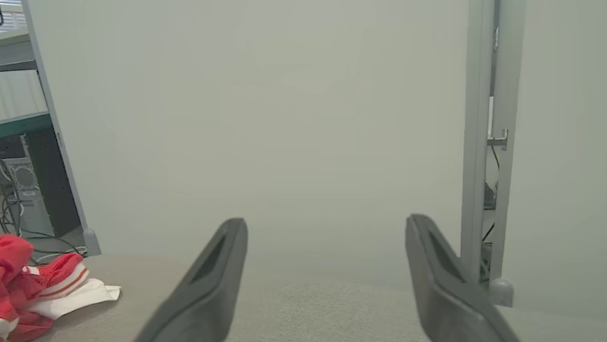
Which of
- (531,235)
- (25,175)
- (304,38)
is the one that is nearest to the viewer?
(531,235)

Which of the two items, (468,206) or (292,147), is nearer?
(468,206)

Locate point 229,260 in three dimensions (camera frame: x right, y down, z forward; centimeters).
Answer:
(-1.7, 2.0, 8.9)

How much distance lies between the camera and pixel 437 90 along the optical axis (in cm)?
60.0

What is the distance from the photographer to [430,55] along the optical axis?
0.592 meters

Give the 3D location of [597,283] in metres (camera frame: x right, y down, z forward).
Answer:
(0.445, 0.170, 0.566)

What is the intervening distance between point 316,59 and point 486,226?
0.394 meters

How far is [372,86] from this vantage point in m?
0.641

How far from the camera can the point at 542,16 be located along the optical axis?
52.1 centimetres

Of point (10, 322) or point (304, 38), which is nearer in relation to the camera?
point (10, 322)

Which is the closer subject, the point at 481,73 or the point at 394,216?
the point at 481,73

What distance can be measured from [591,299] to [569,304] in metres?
0.032

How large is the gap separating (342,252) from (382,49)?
36.8cm

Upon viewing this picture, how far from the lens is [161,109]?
847 millimetres

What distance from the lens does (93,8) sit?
2.811 ft

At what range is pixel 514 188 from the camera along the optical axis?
1.934 ft

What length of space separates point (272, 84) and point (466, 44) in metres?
0.328

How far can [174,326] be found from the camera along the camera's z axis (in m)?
0.072

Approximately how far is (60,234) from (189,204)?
3.823ft

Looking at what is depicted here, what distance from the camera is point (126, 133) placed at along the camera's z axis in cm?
91.1

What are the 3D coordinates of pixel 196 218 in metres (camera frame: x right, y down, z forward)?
(-0.240, 0.107, 0.889)

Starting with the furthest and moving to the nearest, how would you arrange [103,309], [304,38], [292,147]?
[292,147] → [304,38] → [103,309]

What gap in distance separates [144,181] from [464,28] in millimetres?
734
